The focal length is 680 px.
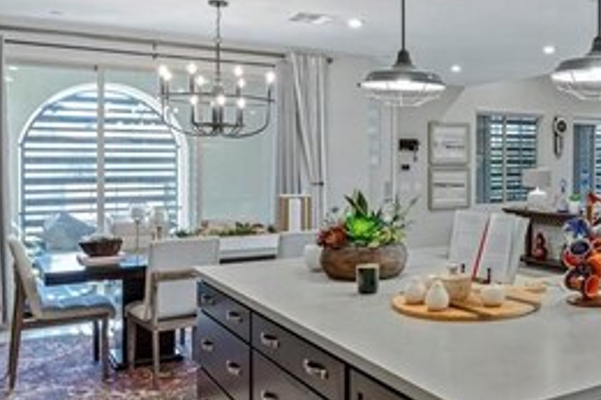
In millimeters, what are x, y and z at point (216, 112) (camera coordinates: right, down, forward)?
(-593, -693, 5534)

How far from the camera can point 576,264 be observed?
93.7 inches

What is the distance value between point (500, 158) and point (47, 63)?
752 cm

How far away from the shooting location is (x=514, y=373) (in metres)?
1.70

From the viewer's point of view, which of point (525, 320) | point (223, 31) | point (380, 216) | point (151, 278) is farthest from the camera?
point (223, 31)

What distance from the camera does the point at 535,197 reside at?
8411 mm

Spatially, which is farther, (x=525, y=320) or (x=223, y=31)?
(x=223, y=31)

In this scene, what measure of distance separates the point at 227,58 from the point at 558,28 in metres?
3.36

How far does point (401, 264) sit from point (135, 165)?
4403 millimetres

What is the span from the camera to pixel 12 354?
15.9 feet

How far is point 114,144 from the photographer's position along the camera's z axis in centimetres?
702

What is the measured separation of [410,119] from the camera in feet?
35.2

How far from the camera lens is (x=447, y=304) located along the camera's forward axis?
2.38 metres

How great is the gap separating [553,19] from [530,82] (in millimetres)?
6480

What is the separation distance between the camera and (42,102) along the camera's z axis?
22.4 ft

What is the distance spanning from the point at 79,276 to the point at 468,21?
3498mm

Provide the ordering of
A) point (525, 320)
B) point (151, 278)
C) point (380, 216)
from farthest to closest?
point (151, 278) > point (380, 216) > point (525, 320)

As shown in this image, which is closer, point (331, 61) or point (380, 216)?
point (380, 216)

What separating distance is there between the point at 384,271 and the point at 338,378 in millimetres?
1058

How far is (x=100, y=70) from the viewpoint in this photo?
6887mm

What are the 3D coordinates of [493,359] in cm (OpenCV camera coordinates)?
(53, 44, 183)

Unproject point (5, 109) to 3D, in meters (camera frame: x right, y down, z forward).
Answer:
(-2.41, -0.80, 6.58)
